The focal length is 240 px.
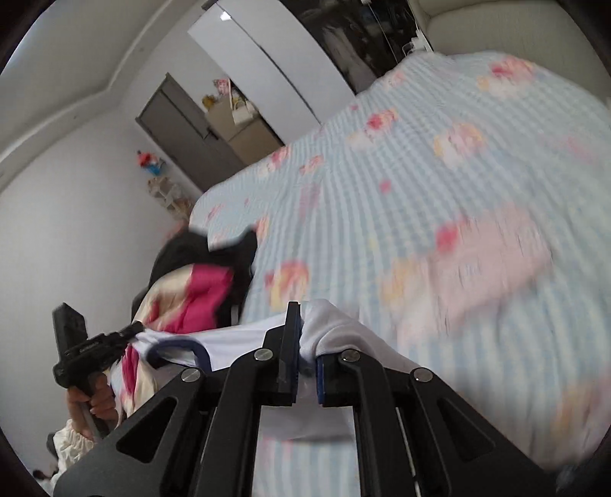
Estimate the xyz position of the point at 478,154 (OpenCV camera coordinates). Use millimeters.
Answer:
(371, -199, 361)

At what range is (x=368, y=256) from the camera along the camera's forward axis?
44.1 cm

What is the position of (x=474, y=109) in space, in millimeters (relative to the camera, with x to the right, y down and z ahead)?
(444, -359, 401)

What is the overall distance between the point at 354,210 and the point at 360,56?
5.549ft

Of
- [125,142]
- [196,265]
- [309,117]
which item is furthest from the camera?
[125,142]

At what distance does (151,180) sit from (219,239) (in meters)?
2.213

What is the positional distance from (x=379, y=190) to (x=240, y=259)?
1.496ft

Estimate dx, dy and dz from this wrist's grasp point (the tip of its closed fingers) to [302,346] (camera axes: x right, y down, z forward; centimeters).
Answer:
(-0.1, 0.2, -4.3)

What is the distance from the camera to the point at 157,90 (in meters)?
2.034

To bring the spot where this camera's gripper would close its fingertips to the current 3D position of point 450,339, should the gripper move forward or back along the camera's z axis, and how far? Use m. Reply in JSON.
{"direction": "forward", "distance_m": 0.104}

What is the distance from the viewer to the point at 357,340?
90 mm

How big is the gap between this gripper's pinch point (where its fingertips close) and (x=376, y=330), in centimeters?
23.2

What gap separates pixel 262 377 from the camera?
71mm

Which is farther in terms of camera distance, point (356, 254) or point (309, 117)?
point (309, 117)

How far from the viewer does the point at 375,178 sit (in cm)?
61.5

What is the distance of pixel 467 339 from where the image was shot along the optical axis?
219 millimetres

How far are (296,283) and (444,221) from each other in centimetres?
33.4

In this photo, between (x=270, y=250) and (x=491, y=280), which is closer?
(x=491, y=280)

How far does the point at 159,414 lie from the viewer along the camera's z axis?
0.160 ft

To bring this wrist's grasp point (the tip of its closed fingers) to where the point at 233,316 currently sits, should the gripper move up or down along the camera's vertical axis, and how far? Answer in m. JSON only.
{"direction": "down", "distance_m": 0.123}

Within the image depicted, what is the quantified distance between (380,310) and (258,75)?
81.59 inches

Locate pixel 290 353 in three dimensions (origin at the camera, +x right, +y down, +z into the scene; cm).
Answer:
(-0.5, 3.9, 8.2)

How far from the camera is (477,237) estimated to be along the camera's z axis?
0.283 m

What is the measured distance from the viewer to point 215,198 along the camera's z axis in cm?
163.7

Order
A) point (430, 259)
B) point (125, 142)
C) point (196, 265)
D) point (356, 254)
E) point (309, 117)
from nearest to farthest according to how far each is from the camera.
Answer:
1. point (430, 259)
2. point (356, 254)
3. point (196, 265)
4. point (309, 117)
5. point (125, 142)

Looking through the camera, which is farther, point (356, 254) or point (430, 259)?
point (356, 254)

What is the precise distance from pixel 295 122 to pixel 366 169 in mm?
1497
